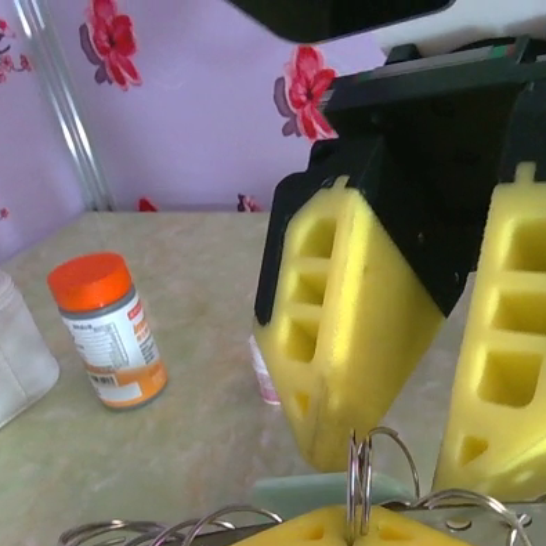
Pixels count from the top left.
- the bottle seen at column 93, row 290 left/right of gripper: Left
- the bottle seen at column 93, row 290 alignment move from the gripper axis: Left: 17.1 cm, then down: 7.8 cm
